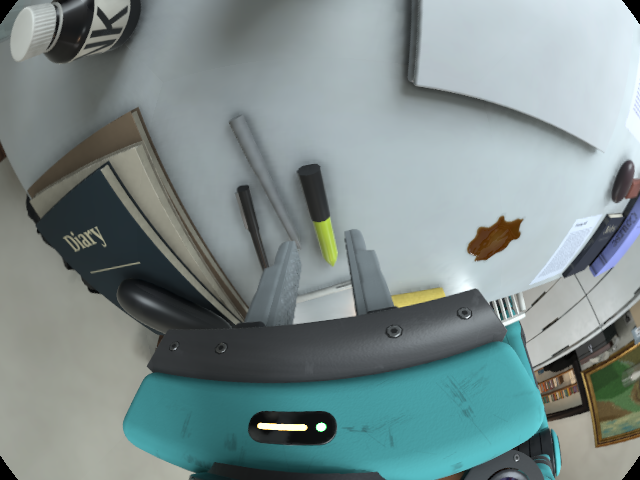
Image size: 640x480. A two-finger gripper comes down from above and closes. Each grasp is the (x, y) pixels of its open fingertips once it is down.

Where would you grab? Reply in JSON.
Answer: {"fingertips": [[264, 204], [292, 197]]}

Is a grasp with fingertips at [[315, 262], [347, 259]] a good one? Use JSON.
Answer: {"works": false, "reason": "off_balance"}

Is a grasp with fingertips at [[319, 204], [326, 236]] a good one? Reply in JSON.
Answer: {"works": false, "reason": "too_narrow"}

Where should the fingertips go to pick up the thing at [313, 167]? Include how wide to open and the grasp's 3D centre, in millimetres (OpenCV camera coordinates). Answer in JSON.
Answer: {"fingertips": [[303, 225], [343, 218]], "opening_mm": 38, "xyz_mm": [3, -17, 214]}

